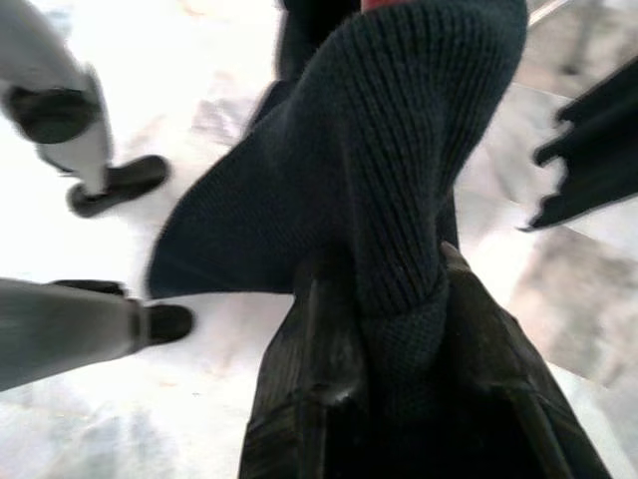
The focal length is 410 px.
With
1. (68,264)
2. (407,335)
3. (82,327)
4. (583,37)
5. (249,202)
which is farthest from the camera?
(583,37)

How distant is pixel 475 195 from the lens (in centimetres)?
85.2

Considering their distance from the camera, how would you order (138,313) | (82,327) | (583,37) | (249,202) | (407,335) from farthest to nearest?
(583,37) > (138,313) > (82,327) > (249,202) > (407,335)

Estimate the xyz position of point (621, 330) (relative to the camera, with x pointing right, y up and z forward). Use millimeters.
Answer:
(662, -212, 873)

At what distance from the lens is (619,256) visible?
0.892 metres

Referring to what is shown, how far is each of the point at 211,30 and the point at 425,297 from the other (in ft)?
2.942

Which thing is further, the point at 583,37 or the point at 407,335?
the point at 583,37

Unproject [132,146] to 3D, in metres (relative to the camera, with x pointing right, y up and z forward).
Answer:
(-0.354, 0.167, 0.766)

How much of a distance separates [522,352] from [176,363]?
755 mm

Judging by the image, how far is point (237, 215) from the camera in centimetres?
10.7

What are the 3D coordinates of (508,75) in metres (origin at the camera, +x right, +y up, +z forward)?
(0.029, 0.024, 0.061)

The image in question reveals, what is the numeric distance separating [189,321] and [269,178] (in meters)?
0.690

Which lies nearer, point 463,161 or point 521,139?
point 463,161

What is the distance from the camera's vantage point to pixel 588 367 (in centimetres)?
85.1

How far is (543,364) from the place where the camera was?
6.0 centimetres

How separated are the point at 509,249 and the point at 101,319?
0.778 meters

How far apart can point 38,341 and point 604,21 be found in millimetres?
1232

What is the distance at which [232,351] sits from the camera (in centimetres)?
73.6

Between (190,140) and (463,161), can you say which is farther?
(190,140)

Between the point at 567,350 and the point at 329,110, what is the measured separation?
98.4 centimetres

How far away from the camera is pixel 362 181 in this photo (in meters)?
0.061

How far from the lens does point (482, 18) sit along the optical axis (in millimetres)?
57

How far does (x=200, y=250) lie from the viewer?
118 millimetres
